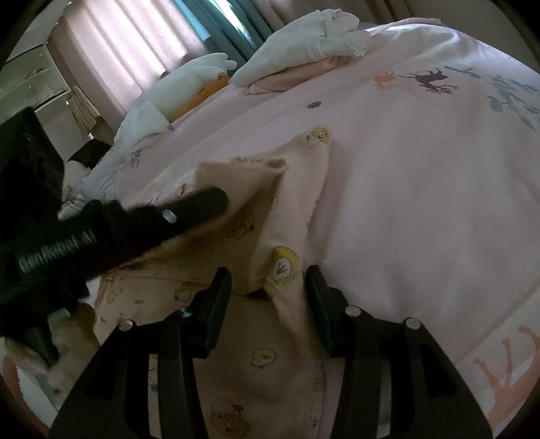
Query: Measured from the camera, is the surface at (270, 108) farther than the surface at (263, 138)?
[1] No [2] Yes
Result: 2
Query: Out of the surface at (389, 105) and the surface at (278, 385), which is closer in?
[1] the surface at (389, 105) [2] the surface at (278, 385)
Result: 2
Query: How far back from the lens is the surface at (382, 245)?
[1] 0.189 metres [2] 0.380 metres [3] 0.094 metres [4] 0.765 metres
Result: 3
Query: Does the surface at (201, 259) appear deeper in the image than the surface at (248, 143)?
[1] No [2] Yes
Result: 1
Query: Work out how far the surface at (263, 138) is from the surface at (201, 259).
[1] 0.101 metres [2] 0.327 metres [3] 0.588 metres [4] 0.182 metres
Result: 4
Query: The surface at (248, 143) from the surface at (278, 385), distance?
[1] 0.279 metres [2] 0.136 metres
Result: 1
